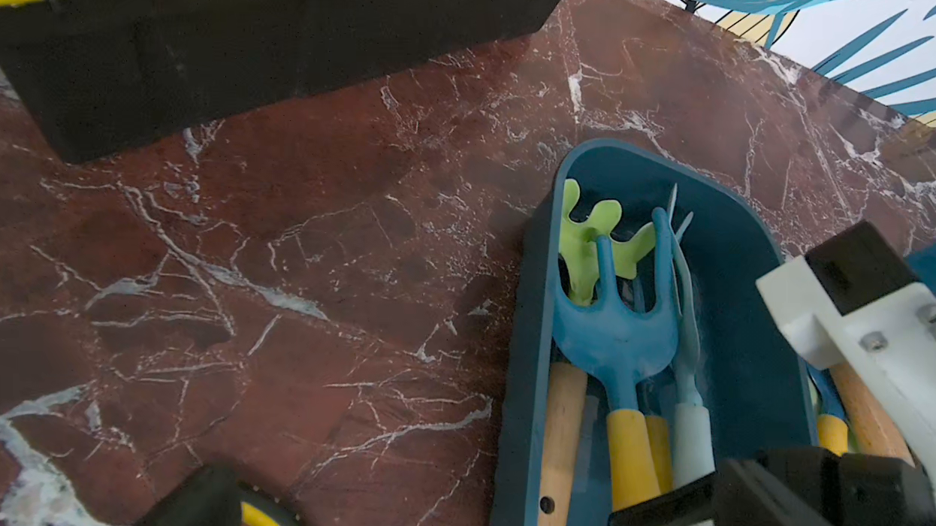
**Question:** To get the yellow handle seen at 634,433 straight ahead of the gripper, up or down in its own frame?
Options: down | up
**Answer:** down

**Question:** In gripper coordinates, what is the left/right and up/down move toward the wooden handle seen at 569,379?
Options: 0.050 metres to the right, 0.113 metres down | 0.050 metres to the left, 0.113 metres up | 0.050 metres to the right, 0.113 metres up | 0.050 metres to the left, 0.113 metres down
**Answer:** 0.050 metres to the right, 0.113 metres down

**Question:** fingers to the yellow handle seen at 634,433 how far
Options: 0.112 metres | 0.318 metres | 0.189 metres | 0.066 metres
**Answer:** 0.189 metres

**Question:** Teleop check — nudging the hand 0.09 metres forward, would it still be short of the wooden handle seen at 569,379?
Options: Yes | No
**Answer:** Yes

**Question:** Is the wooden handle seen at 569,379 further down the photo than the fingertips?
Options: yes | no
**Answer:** no

